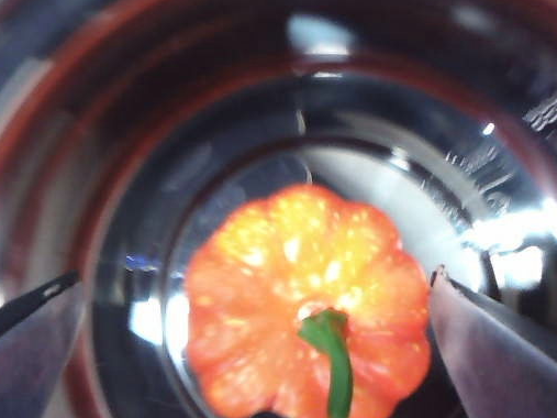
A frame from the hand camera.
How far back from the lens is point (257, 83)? Roughly 19.7 centimetres.
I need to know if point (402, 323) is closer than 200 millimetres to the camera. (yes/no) Yes.
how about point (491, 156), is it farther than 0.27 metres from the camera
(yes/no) No.
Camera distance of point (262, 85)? Close to 19.8 centimetres.
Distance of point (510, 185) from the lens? The depth is 19.5 centimetres.
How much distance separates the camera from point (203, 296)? I'd estimate 13.6 centimetres.
